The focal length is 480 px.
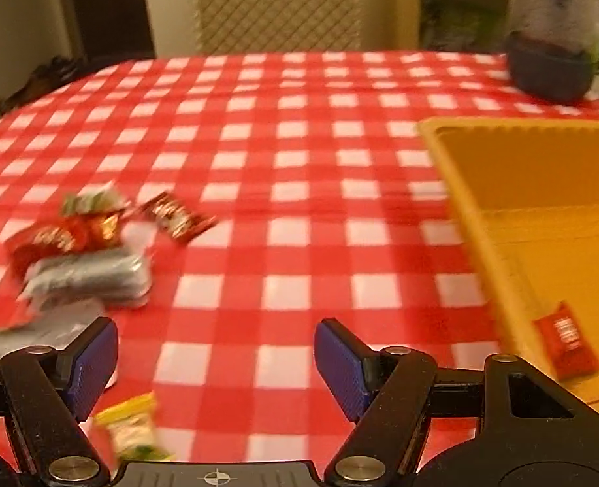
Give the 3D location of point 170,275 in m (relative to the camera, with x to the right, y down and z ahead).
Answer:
(-0.083, 0.021, 0.310)

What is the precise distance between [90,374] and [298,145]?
14.51 inches

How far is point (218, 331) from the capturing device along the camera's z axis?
275 mm

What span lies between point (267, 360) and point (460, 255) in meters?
0.150

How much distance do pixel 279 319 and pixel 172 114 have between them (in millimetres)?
309

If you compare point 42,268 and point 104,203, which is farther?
point 104,203

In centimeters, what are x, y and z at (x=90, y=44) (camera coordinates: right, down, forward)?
(-139.8, -136.1, 292.2)

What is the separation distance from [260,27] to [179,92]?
27.12 inches

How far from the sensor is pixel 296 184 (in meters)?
0.389

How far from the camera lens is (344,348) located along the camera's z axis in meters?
0.113

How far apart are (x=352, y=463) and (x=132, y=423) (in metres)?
0.184

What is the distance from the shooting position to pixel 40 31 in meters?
2.523

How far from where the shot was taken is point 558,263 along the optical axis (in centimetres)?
31.0

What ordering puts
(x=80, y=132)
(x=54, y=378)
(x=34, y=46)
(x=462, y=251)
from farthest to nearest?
(x=34, y=46)
(x=80, y=132)
(x=462, y=251)
(x=54, y=378)

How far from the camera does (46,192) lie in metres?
0.385

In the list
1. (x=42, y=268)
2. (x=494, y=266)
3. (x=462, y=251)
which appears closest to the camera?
(x=494, y=266)

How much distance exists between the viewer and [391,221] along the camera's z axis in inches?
13.77

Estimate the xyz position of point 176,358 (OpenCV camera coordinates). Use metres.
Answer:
(-0.066, 0.064, 0.260)

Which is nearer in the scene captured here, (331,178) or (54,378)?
(54,378)

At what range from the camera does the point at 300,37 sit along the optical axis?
3.778 feet

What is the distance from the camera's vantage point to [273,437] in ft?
0.732

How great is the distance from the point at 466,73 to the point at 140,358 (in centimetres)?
52.6

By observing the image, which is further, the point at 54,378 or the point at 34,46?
the point at 34,46
